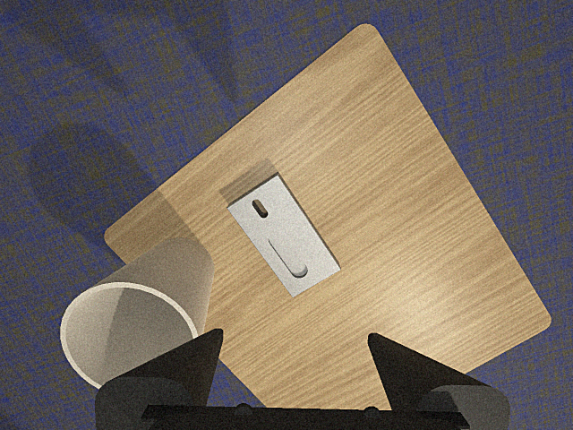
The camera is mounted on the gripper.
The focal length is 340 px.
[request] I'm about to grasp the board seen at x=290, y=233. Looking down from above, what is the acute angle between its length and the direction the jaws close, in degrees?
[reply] 54
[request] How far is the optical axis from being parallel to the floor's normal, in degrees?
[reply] 17
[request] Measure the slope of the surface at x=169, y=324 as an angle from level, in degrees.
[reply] 83
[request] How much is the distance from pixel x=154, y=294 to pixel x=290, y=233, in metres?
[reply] 0.108
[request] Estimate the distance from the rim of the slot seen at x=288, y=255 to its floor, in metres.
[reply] 0.004
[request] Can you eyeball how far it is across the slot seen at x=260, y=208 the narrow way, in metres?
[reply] 0.007
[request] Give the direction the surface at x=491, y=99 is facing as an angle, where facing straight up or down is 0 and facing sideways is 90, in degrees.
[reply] 0
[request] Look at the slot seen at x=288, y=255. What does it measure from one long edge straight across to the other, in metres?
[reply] 0.013
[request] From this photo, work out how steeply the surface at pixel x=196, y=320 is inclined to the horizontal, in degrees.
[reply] 84
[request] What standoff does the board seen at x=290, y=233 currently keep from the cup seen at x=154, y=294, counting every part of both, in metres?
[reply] 0.036
